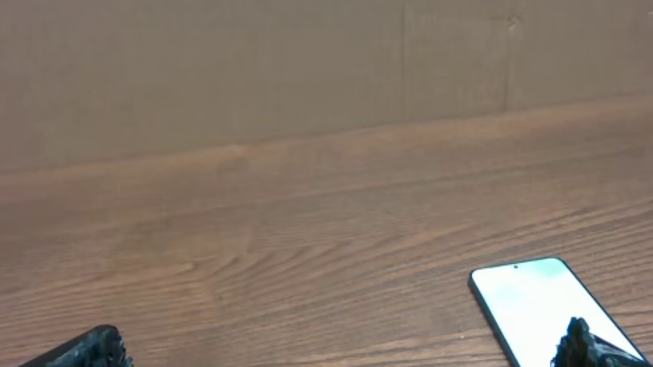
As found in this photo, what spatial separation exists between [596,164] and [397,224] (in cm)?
24.0

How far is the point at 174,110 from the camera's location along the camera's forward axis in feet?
1.96

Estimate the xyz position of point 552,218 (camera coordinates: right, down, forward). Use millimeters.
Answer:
(205, 32, 401)

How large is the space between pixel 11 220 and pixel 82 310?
0.22 m

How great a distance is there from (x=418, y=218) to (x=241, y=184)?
0.21 meters

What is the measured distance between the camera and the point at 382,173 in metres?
0.51

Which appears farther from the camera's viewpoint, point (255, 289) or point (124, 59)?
point (124, 59)

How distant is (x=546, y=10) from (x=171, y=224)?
529 mm

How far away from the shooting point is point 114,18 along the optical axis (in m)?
0.54

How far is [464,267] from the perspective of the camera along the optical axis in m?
0.36

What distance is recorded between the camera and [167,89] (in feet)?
1.92

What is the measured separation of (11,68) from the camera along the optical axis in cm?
56.0

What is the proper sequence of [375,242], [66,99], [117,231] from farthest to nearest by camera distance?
[66,99], [117,231], [375,242]

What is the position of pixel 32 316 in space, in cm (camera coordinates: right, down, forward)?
(-23.3, 10.6, 36.5)

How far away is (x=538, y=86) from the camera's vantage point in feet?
2.04

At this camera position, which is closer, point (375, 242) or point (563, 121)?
point (375, 242)

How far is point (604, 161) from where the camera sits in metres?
0.48

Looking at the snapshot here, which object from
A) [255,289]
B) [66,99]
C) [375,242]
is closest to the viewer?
[255,289]

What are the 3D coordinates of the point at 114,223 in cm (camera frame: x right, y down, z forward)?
(-21.9, 4.1, 47.7)

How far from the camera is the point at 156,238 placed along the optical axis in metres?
0.44

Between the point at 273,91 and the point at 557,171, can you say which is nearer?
the point at 557,171

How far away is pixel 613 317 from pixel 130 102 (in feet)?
1.86

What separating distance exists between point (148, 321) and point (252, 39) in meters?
0.36
